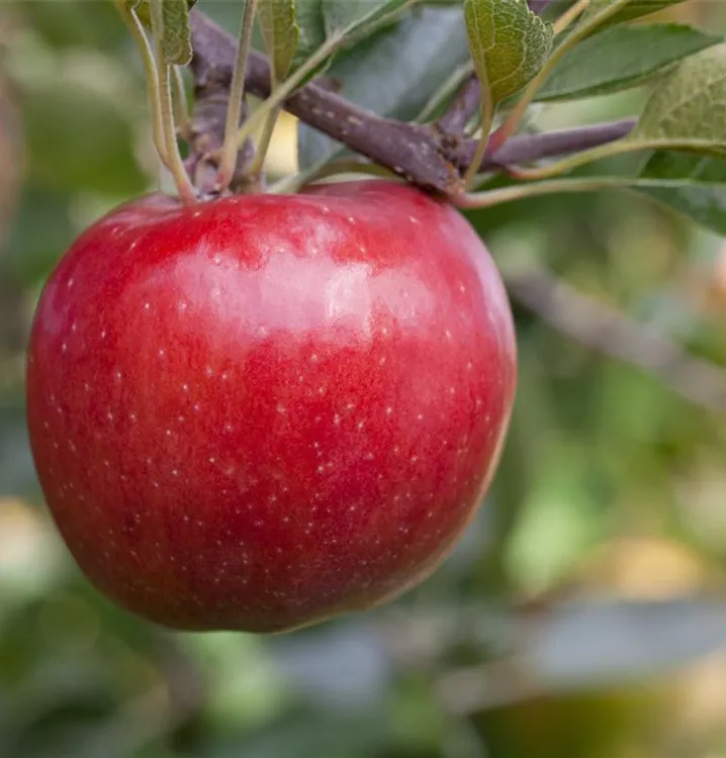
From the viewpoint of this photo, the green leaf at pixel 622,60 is 293 mm away.
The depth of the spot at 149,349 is 258 mm.
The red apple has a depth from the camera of 256 mm.
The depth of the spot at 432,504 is 275 mm.
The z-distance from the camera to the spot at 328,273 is 260 mm.
